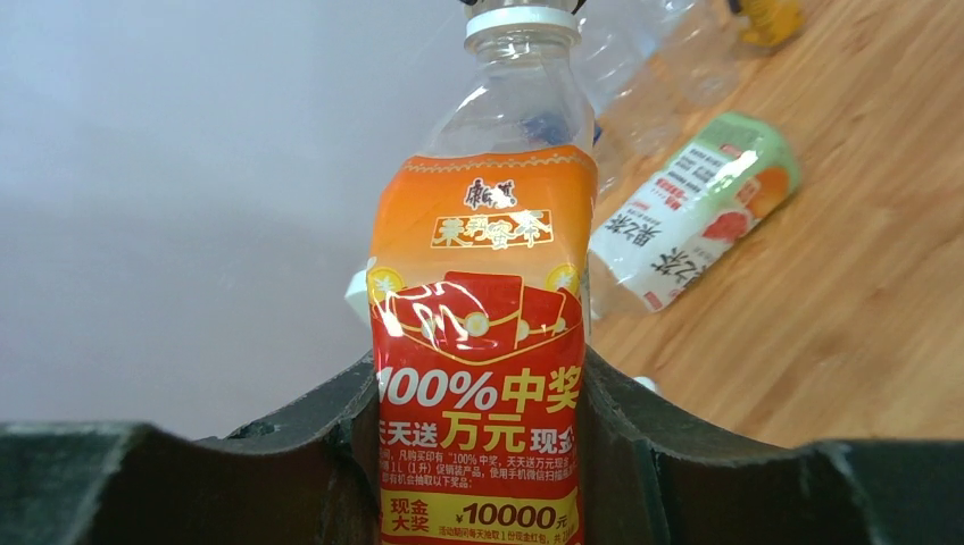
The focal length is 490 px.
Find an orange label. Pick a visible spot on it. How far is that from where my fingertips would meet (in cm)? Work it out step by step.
Where the fingertips would meet: pixel (486, 334), depth ~ 14.9 cm
Orange label: pixel (480, 239), depth ~ 9.7 cm
Forward = object depth - fingertip depth = 9.7 - 14.9 = -5.2 cm
Right of the fingertips ~ -0.1 cm
Down from the fingertips ~ -2.5 cm
Straight-line distance = sqrt(forward**2 + right**2 + down**2) = sqrt((-5.2)**2 + (-0.1)**2 + (-2.5)**2) = 5.8 cm
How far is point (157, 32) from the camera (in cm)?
49.1
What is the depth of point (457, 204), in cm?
10.0
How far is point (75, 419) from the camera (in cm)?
58.7
